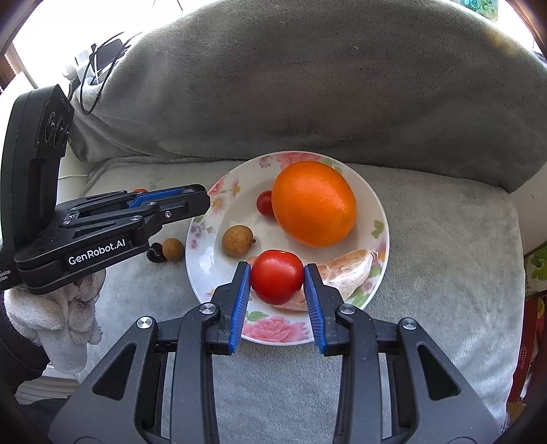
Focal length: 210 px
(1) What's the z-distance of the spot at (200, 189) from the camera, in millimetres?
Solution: 162
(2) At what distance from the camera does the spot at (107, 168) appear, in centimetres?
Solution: 36.7
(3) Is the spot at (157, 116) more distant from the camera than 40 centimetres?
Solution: No.
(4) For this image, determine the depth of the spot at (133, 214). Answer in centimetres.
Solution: 9.8
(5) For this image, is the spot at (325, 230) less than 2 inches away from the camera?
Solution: No.
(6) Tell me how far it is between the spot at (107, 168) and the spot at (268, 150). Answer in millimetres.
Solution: 401
